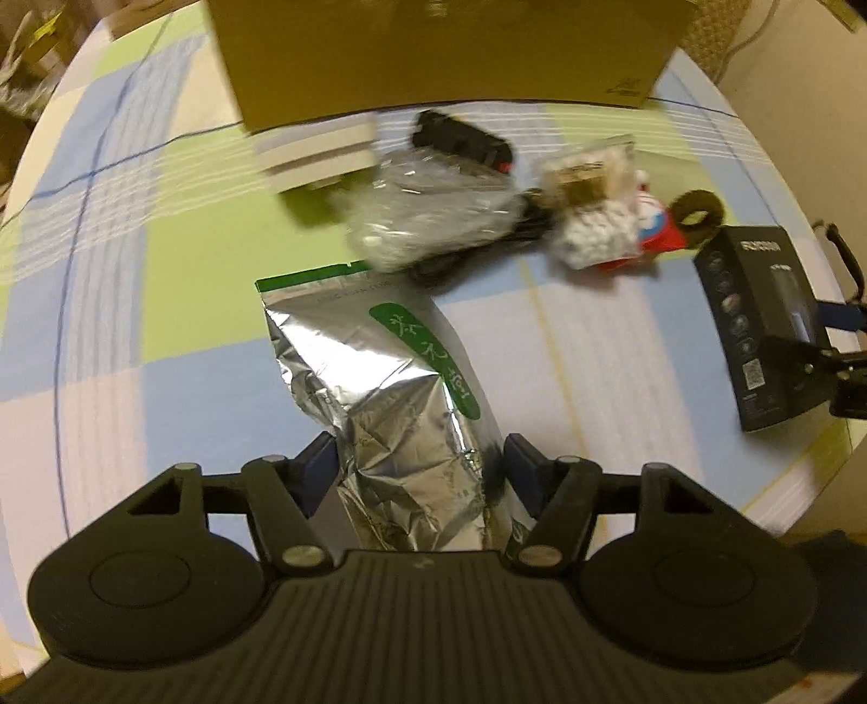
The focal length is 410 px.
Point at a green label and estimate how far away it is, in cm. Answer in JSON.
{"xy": [393, 316], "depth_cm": 14.7}
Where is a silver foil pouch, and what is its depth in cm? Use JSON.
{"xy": [371, 360], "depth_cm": 13.4}
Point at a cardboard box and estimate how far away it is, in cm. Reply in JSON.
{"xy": [299, 62], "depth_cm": 18.9}
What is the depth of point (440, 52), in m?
0.208
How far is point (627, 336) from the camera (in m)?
0.210
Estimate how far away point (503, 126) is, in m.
0.255
